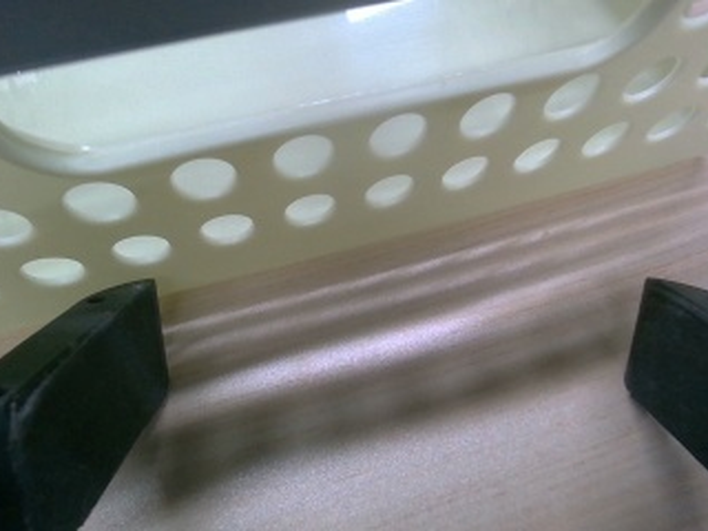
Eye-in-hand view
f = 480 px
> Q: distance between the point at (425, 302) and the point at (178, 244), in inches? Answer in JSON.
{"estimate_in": 2.6}
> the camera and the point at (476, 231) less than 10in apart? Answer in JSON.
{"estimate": true}
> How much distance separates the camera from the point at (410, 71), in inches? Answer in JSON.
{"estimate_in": 6.1}
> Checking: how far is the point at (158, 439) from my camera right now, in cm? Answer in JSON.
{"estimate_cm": 11.7}
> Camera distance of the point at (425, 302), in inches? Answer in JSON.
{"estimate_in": 5.3}
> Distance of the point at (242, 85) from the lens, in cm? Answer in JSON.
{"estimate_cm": 14.8}
